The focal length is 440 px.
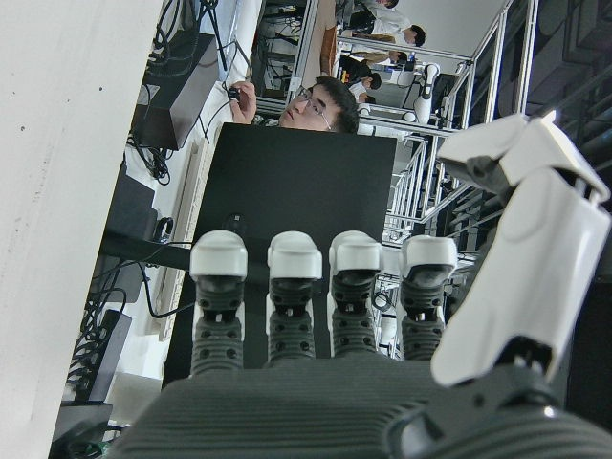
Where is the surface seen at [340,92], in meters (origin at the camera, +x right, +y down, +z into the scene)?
(0.102, -0.428, 1.349)

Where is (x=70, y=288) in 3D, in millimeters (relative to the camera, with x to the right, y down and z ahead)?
(-245, 57, 457)

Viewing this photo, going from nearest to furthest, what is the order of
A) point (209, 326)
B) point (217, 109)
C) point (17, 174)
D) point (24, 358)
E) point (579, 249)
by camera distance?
point (579, 249)
point (209, 326)
point (17, 174)
point (24, 358)
point (217, 109)

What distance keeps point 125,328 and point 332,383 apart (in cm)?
71.7

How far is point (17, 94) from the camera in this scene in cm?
34.8

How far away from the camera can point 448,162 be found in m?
0.125

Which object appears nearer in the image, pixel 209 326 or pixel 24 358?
pixel 209 326

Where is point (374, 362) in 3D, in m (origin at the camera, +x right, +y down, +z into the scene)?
(0.016, 0.032, 0.108)

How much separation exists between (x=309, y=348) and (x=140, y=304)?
2.287ft

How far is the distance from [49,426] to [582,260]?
52.9 cm

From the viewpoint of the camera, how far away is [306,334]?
19.4cm

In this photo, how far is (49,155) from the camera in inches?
15.57

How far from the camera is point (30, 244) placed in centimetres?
38.9

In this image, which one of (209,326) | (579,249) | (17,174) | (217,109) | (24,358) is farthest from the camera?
(217,109)

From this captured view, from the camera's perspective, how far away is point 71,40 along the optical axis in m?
0.397

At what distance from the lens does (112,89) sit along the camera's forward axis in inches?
18.61

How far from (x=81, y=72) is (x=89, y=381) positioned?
1.491 ft

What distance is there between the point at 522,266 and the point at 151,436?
86mm

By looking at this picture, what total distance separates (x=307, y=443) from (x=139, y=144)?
683mm

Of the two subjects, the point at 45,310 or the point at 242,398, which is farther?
the point at 45,310

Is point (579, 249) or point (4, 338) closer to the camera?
point (579, 249)

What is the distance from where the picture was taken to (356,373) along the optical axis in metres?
0.105

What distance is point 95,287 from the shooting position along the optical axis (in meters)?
0.631
